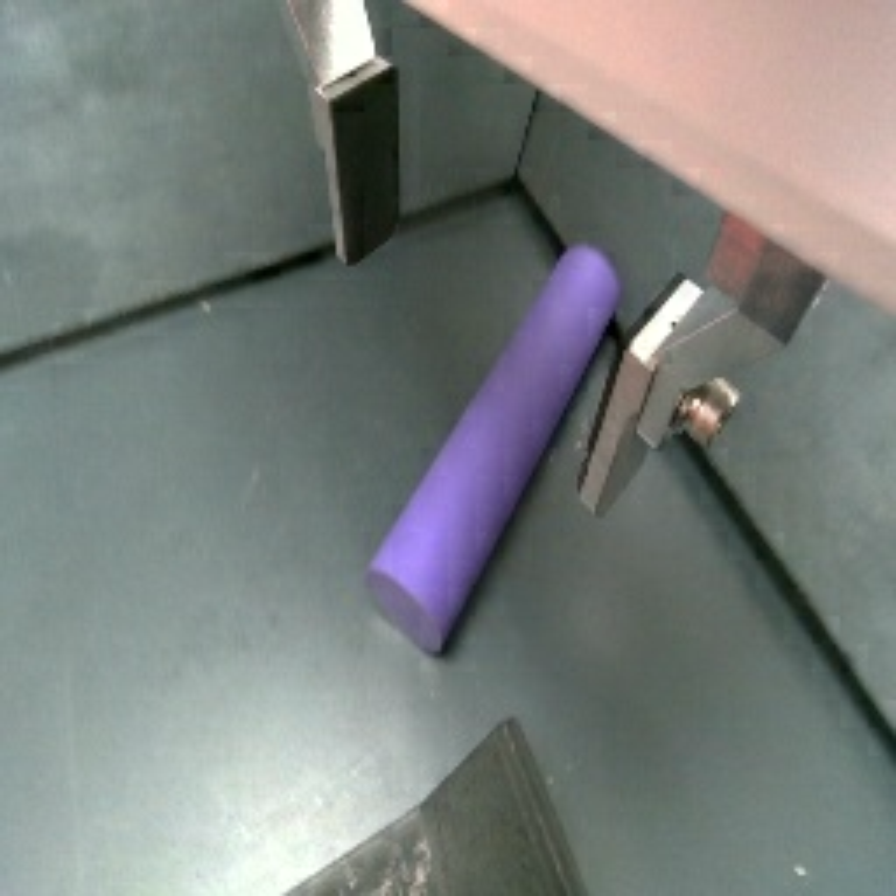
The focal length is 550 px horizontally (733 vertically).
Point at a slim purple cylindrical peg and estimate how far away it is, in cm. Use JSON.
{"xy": [425, 572], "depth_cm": 17.7}
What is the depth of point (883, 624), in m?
0.184
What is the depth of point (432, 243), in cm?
29.8
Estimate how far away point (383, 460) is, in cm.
23.5
